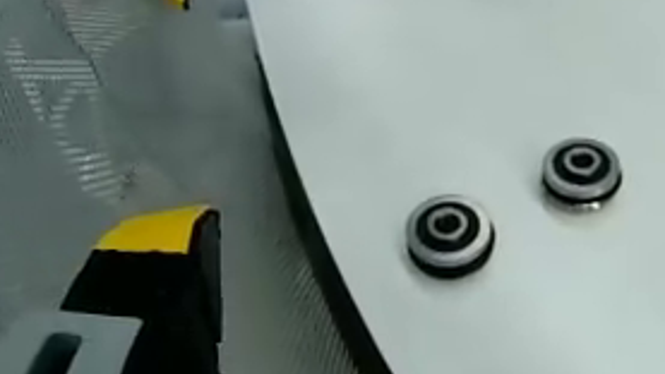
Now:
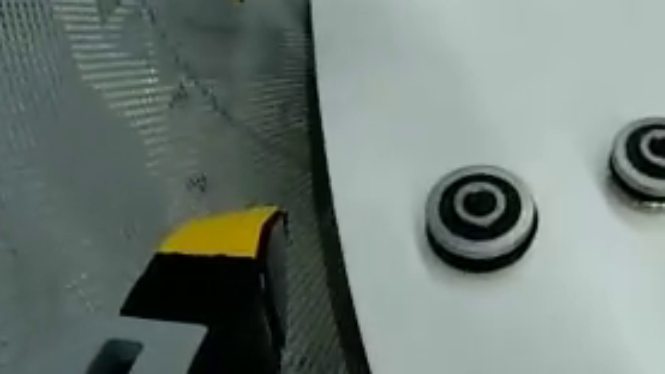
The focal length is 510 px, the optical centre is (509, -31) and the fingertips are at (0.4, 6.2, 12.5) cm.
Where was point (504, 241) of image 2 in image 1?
[471, 250]
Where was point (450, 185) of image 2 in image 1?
[422, 213]
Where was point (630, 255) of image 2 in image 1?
[570, 251]
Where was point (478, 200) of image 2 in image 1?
[446, 222]
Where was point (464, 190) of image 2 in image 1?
[434, 216]
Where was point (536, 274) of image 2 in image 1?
[500, 275]
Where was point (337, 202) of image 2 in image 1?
[324, 233]
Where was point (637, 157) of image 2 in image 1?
[563, 170]
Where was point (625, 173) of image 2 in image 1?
[556, 185]
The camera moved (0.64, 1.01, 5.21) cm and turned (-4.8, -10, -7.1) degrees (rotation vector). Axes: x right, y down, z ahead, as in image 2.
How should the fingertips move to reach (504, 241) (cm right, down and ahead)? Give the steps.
Match in image 1: (471, 250)
Lens distortion: too large to triangulate
Depth ≈ 16.5 cm
Right of the camera ≈ -0.2 cm
Down from the camera ≈ 9.8 cm
Offset = (right, down, depth) − fingertips = (-0.2, 9.8, 16.5) − (0.4, 6.2, 12.5) = (-0.6, 3.6, 4.0) cm
Is that point where the fingertips would close? no
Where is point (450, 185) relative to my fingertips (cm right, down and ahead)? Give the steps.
Match in image 1: (422, 213)
Lens distortion: too large to triangulate
Depth ≈ 18.8 cm
Right of the camera ≈ -2.3 cm
Down from the camera ≈ 8.5 cm
Offset = (right, down, depth) − fingertips = (-2.3, 8.5, 18.8) − (0.4, 6.2, 12.5) = (-2.7, 2.3, 6.3) cm
Is that point where the fingertips would close? no
